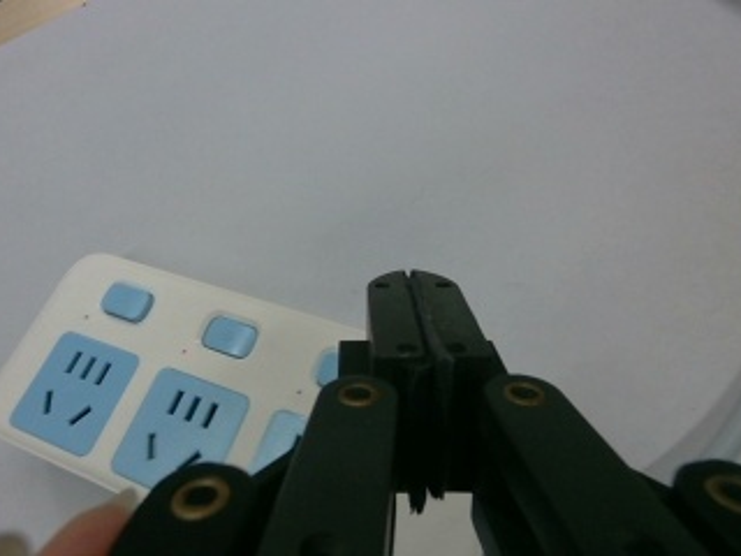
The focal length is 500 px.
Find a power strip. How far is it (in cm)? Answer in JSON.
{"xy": [165, 374], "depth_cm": 16.2}
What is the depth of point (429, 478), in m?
0.080
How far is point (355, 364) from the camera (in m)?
0.087
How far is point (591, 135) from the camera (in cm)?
22.1
